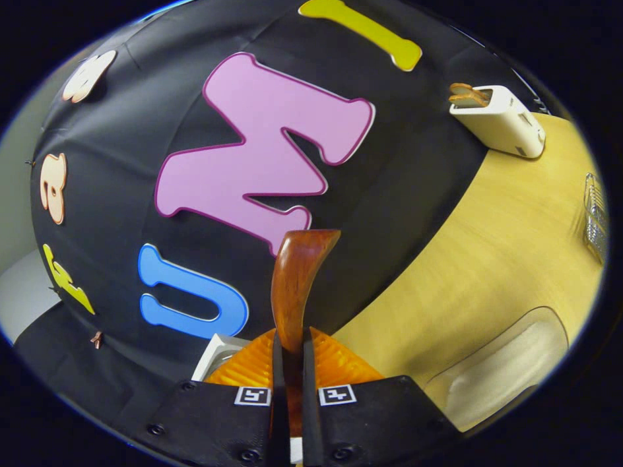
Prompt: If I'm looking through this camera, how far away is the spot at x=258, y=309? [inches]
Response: Depth: 18.0 in.

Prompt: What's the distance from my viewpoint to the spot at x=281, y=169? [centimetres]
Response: I'd estimate 32.4 cm.

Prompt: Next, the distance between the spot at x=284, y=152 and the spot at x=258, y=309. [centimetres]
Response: I get 38.8 cm.

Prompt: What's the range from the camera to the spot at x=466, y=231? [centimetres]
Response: Somewhere near 41.4 cm.

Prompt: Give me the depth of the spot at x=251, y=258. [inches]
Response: Its depth is about 15.3 in.

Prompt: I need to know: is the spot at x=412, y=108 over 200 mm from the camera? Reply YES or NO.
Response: YES.

